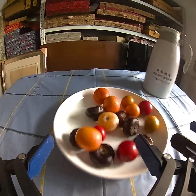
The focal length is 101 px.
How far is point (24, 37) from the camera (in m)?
0.763
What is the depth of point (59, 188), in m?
0.121
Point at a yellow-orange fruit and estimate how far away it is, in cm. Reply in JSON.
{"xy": [152, 123], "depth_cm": 19.7}
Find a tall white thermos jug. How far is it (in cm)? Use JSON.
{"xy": [161, 72], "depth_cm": 29.9}
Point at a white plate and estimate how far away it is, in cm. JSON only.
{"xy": [69, 114], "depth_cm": 23.9}
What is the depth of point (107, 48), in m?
0.943
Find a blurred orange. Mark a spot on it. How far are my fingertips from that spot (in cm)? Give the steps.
Where the fingertips would meet: at (94, 133), depth ≈ 13.1 cm
Blurred orange: at (88, 139), depth ≈ 13.8 cm
Forward = object depth - fingertip depth = 13.8 - 13.1 = 0.7 cm
Right of the fingertips ≈ -0.8 cm
Down from the fingertips ≈ 1.0 cm
Straight-line distance = √(forward² + right² + down²) = √(0.7² + (-0.8)² + 1.0²) = 1.5 cm
